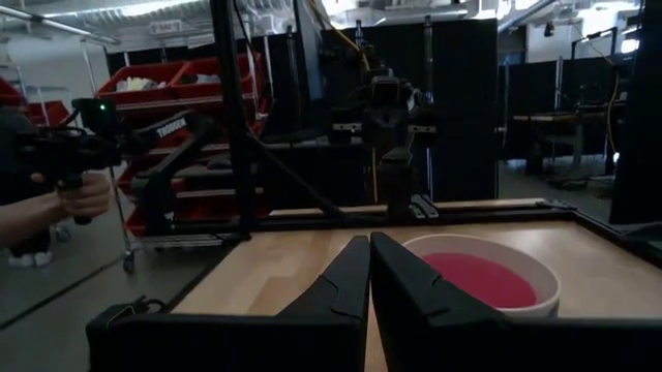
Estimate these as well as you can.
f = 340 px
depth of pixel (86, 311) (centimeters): 215.4
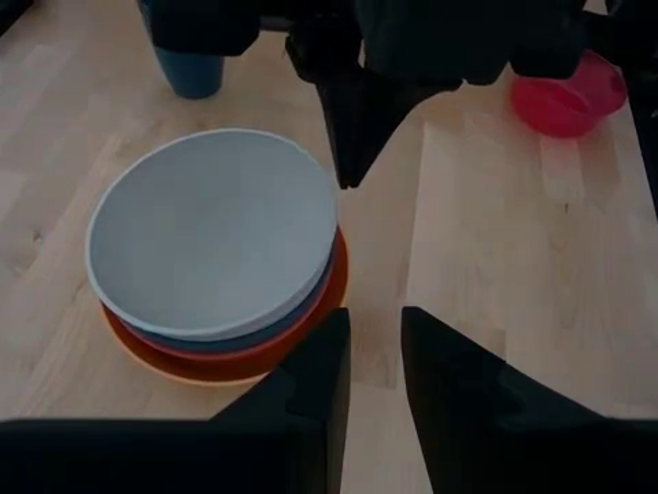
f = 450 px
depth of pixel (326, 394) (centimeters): 6.4
